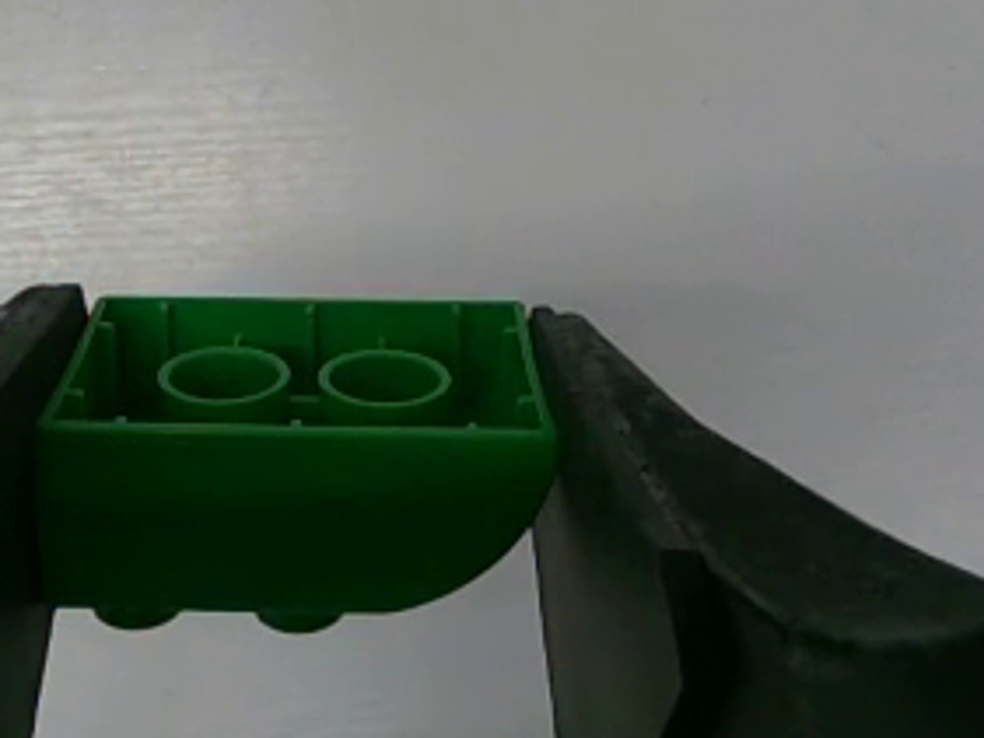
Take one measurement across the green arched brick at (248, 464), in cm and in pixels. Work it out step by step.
Real size ≈ 4.7 cm
Edge pixels: (40, 461), (555, 469)
Apparent size = √((555 − 40)² + (469 − 461)²) = 515 px
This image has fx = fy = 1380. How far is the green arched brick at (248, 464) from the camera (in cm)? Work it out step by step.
Distance = focal length × real size / apparent size = 1380 × 4.7 / 515 = 12.6 cm
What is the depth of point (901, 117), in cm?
35.2
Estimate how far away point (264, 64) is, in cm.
34.2
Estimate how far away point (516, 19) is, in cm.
34.7
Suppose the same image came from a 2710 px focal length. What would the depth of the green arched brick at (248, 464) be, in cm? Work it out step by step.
Distance = focal length × real size / apparent size = 2710 × 4.7 / 515 = 24.7 cm
